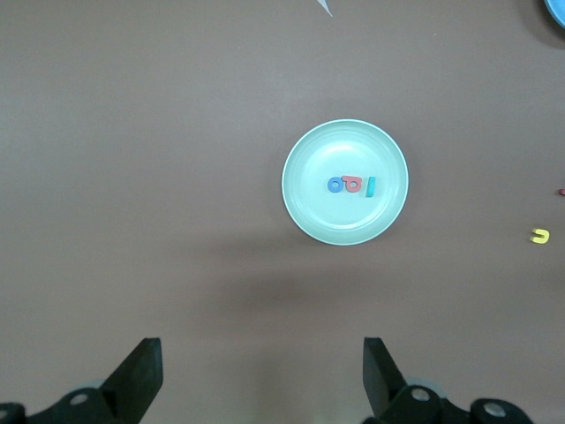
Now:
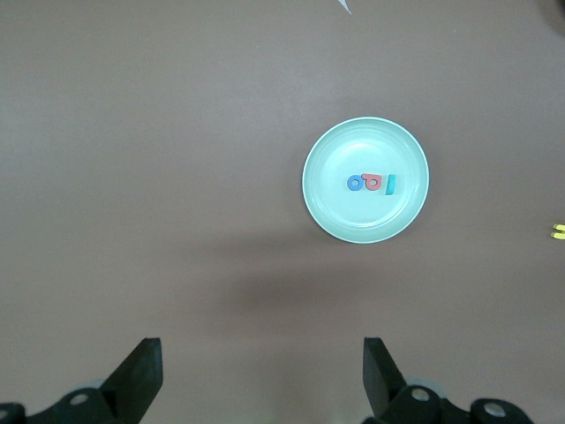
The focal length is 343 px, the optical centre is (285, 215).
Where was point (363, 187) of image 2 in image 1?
[343, 189]
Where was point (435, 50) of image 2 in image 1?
[416, 53]
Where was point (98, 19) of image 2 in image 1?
[79, 19]
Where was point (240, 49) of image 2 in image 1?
[221, 51]
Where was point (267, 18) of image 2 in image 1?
[248, 20]
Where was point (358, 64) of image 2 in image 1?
[339, 66]
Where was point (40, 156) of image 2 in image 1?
[21, 155]
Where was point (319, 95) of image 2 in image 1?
[299, 97]
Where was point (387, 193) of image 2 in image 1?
[367, 195]
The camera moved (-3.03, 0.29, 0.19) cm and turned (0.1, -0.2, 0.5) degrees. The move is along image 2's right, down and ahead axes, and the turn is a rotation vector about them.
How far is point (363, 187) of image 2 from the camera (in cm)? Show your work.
Match in image 1: (343, 189)
Lens distortion: small
With the camera's turn undone = (343, 189) rotated by (-0.1, 0.2, -0.5) degrees = (344, 189)
Disparity in x = 344 − 363 = -19 px
Pixels from centre = 344 − 285 = 59 px
Depth = (focal length × move right − pixels from centre × move ahead) ÷ disparity = (343 × (-3.03) − 59 × 0.19) ÷ (-19) = (-1039.29 − 11.21) ÷ (-19) = -1050.5 ÷ (-19) = 55.3 cm
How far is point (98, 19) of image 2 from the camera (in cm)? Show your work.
Match in image 1: (79, 19)
Lens distortion: small
With the camera's turn undone = (79, 19) rotated by (-0.1, 0.2, -0.5) degrees = (79, 22)
Disparity in x = 79 − 98 = -19 px
Pixels from centre = 79 − 285 = -206 px
Depth = (focal length × move right − pixels from centre × move ahead) ÷ disparity = (343 × (-3.03) − (-206) × 0.19) ÷ (-19) = (-1039.29 − (-39.14)) ÷ (-19) = -1000.15 ÷ (-19) = 52.6 cm
